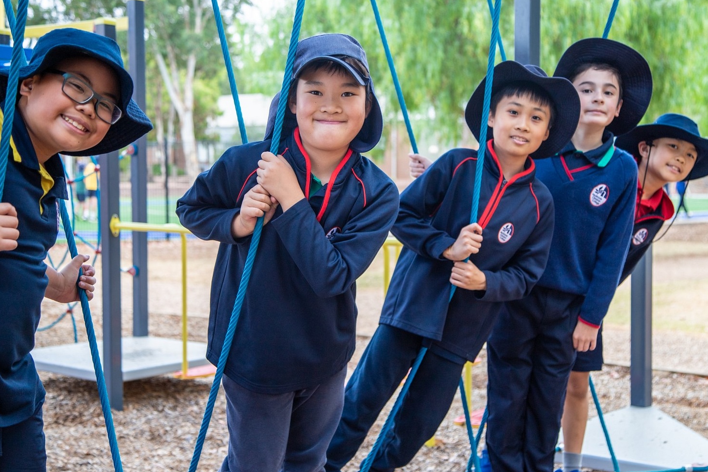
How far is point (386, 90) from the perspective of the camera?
13.2 metres

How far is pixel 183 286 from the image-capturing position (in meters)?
4.47

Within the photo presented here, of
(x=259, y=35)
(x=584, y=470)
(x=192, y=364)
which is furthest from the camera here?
(x=259, y=35)

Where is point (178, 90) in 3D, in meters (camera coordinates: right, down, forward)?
(-6.15, -5.11, 26.39)

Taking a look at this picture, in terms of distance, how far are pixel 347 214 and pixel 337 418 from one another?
570 millimetres

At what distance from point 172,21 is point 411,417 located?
24.6m

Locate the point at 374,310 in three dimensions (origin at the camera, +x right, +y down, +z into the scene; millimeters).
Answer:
(213, 794, 8001)

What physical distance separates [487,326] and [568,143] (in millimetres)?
774

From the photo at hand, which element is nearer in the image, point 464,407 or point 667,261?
point 464,407

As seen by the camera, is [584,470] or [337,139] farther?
[584,470]

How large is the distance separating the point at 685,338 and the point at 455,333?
16.6ft

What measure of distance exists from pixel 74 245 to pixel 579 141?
1.78 m

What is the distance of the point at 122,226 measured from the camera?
4232 millimetres

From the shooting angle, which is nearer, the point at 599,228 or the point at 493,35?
the point at 493,35

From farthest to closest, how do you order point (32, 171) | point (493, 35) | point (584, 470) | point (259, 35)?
point (259, 35) > point (584, 470) > point (493, 35) > point (32, 171)

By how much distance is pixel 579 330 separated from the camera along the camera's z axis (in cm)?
263

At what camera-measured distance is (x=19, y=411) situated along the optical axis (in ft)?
5.56

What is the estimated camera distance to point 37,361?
175 inches

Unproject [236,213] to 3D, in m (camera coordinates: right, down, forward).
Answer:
(-0.28, -0.05, 1.78)

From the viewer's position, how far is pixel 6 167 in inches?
62.7

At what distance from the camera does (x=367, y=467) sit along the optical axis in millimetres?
2287

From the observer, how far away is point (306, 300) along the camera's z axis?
1.82 m

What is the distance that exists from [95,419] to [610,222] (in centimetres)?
292
